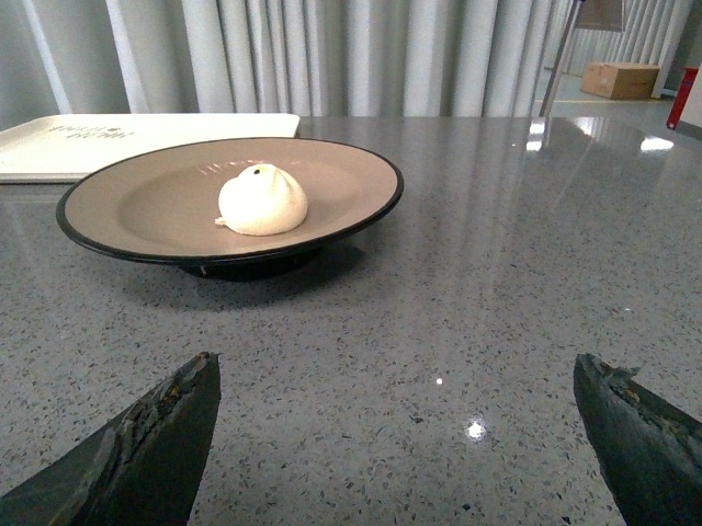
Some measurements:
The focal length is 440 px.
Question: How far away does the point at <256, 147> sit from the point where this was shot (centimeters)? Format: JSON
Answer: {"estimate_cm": 39.0}

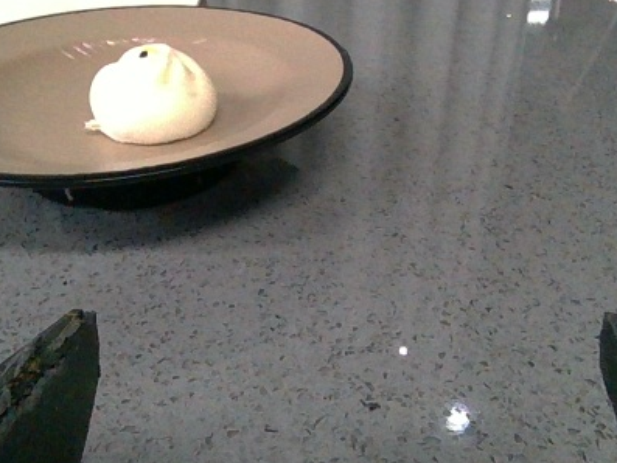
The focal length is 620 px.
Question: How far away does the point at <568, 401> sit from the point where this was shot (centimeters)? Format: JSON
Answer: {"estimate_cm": 19.6}

